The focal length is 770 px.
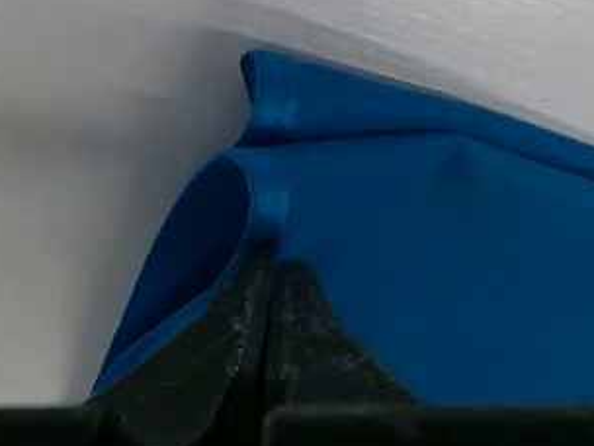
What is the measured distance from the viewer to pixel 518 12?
18.5cm

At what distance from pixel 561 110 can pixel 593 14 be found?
2.6cm

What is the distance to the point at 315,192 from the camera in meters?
0.161

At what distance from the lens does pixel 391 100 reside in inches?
6.83

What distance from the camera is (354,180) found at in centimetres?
16.9

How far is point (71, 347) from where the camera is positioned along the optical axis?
0.635 feet

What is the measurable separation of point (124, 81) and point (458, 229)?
0.300 feet

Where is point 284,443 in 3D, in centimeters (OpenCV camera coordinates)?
(-0.1, 1.0, 3.4)

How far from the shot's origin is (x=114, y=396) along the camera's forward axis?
0.270ft

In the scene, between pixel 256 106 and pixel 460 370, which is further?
pixel 460 370

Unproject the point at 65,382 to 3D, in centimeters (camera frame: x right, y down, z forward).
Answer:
(-5.9, 4.1, 19.8)

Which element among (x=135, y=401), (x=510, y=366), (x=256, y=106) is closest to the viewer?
(x=135, y=401)

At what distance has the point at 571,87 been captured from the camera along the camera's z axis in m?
0.198

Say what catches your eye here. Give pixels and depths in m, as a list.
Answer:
- napkin (536,257): 0.211 m

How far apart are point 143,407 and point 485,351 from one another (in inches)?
6.47

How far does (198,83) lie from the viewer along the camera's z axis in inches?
6.77

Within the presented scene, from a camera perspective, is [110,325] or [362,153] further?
[110,325]
